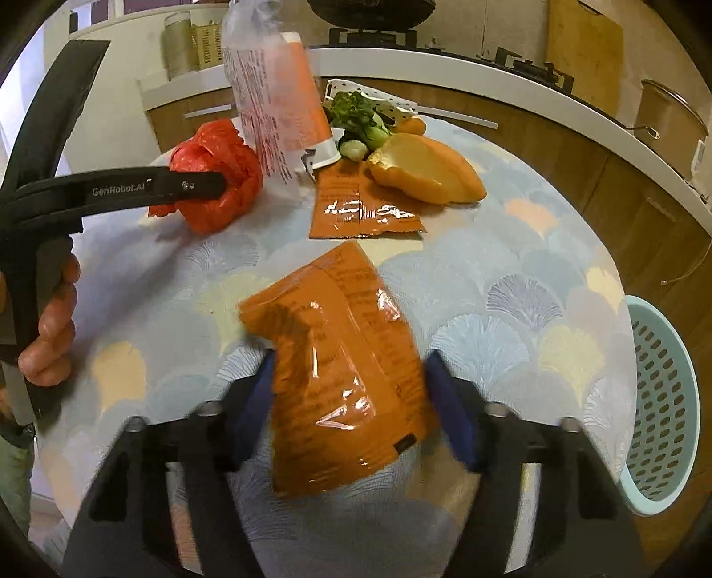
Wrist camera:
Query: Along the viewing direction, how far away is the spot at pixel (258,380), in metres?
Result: Around 0.091 metres
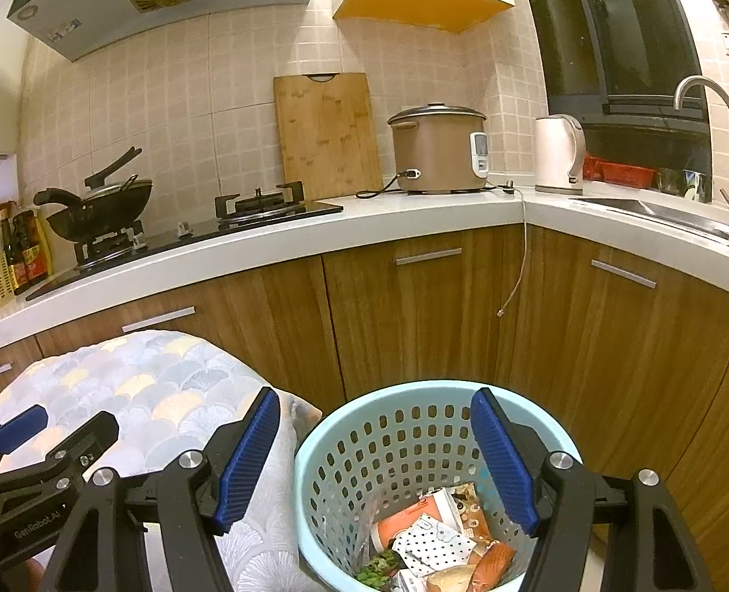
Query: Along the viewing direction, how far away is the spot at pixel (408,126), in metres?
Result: Around 0.775 metres
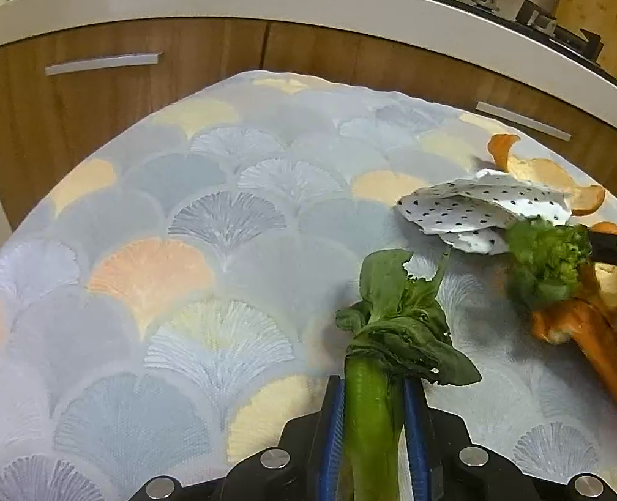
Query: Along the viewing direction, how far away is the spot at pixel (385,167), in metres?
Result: Around 0.239 metres
